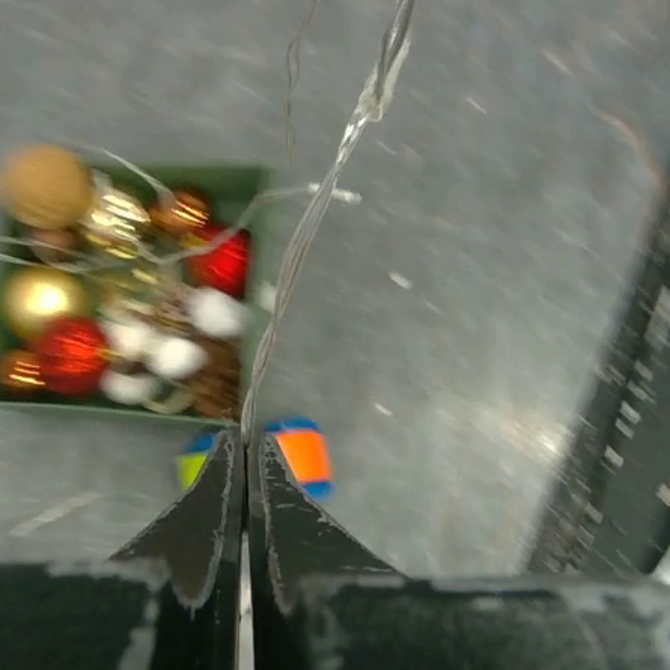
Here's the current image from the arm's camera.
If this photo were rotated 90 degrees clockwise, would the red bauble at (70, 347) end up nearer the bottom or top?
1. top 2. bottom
1
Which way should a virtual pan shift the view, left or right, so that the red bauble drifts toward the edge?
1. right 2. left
1
